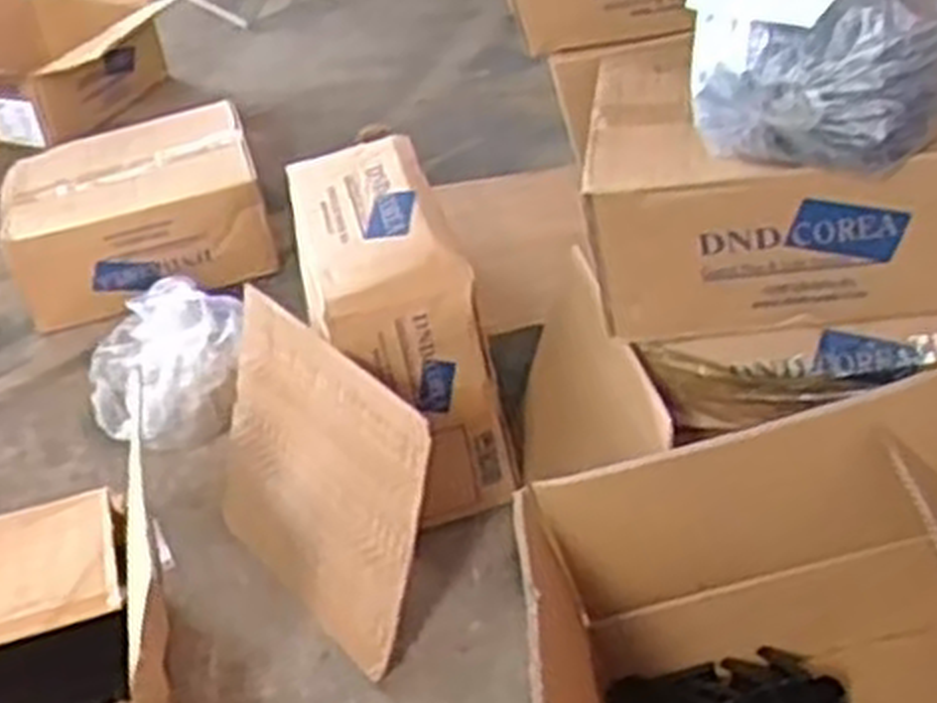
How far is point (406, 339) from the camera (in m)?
1.147
